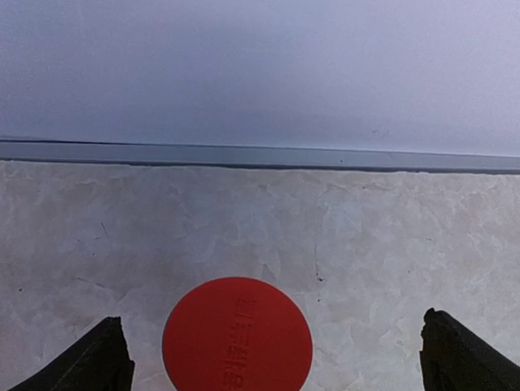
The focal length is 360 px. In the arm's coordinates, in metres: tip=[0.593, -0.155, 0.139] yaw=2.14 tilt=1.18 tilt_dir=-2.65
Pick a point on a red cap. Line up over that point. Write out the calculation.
Red cap: pixel (236, 337)
Going straight down, the gripper lands at: (264, 350)
Error right in the picture: about -0.010 m
Error up in the picture: about 0.004 m
Picture right, in the arm's axes = (cos(yaw), sin(yaw)) = (cos(2.14), sin(2.14)) = (-0.539, 0.842)
Picture up, in the arm's axes = (-sin(yaw), cos(yaw)) = (-0.842, -0.539)
Move = error right * picture right + error up * picture up = -0.010 * (-0.539, 0.842) + 0.004 * (-0.842, -0.539) = (0.002, -0.011) m
Goal = tip + move = (0.593, -0.155) + (0.002, -0.011) = (0.595, -0.166) m
Distance to move = sqrt(0.002^2 + (-0.011)^2) = 0.011 m
Already lined up (within 0.02 m)? 0.011 < 0.02, so yes
